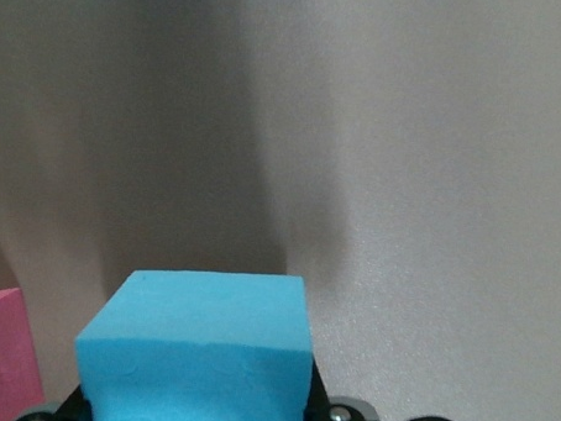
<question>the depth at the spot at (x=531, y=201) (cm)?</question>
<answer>19.6cm</answer>
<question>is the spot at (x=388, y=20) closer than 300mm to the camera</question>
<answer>yes</answer>
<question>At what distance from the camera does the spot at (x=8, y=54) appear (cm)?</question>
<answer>18.2cm</answer>
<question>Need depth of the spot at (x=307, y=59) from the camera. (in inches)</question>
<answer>7.4in</answer>
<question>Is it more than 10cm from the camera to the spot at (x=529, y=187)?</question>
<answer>yes</answer>
